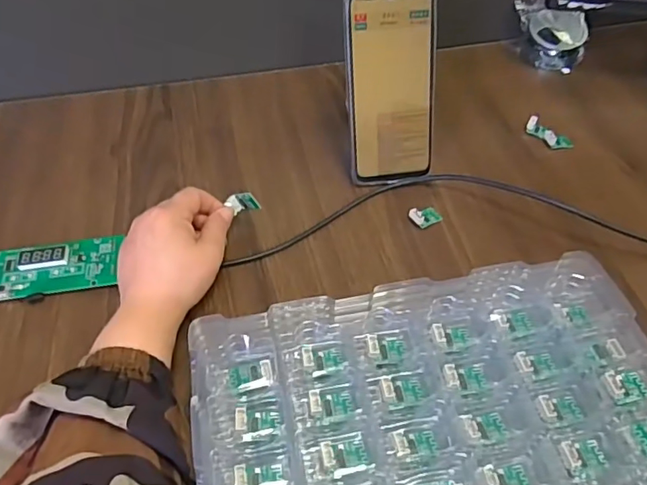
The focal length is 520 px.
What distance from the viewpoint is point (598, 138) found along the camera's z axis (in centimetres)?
52.6

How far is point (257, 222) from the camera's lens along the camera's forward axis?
0.45 metres

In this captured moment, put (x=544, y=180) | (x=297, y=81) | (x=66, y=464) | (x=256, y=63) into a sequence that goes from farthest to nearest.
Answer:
(x=256, y=63)
(x=297, y=81)
(x=544, y=180)
(x=66, y=464)

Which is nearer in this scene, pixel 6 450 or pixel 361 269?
pixel 6 450

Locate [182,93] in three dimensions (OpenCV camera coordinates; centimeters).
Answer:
(-15.4, -16.2, 56.5)

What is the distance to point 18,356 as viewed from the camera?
36.9 cm

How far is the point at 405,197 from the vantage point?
0.47 meters

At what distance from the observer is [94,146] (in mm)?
508

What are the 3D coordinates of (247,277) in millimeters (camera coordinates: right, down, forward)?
(-61, 28, 416)

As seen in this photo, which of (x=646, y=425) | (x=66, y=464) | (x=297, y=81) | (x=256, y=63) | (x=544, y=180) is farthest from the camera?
(x=256, y=63)

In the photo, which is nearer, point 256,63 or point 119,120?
point 119,120

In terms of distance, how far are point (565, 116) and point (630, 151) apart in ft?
0.24

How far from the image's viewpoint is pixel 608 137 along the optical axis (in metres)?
0.53

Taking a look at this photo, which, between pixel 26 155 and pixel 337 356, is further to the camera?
pixel 26 155

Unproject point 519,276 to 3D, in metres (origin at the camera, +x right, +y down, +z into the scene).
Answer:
(0.132, 0.023, 0.349)

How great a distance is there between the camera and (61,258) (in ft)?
1.34

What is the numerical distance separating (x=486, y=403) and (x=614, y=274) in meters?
0.19

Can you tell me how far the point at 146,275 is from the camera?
350 mm

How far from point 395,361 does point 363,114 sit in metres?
0.22

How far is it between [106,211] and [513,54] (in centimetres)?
48.9

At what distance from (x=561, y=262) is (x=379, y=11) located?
241 mm

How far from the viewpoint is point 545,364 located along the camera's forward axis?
0.33 meters

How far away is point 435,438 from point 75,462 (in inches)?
7.66
